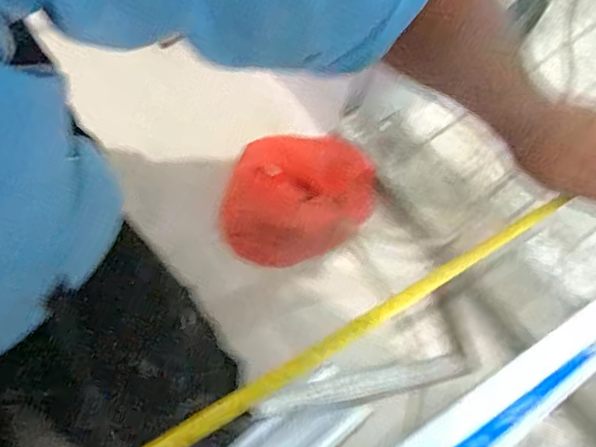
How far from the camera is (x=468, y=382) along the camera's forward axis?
70.1 cm

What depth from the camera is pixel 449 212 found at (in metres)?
0.75

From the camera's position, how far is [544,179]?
52.3cm

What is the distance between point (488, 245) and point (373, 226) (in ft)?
0.82

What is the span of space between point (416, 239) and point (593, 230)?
0.26m

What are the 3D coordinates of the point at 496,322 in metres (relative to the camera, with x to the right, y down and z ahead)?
(0.258, 0.128, 0.716)

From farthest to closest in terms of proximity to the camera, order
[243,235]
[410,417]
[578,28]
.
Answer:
[578,28] > [243,235] > [410,417]

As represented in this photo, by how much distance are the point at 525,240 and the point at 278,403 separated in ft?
1.33

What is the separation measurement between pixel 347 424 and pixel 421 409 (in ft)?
0.31

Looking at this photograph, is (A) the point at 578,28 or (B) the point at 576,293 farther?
(A) the point at 578,28

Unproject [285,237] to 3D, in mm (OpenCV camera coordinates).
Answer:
(-18, 19, 732)

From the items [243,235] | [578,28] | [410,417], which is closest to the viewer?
[410,417]

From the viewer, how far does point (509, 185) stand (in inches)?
31.76

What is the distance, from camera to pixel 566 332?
695 millimetres

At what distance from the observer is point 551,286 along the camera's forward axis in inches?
29.34

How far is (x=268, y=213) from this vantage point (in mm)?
680

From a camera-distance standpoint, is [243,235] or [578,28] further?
[578,28]

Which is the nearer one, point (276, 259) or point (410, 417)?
point (410, 417)

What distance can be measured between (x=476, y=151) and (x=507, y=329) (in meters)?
0.27

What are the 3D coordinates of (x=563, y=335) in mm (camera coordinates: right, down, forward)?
(331, 139, 695)

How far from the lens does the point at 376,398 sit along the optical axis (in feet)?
2.23

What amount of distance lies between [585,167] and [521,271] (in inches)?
10.42

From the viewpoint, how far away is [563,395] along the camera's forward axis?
670 mm
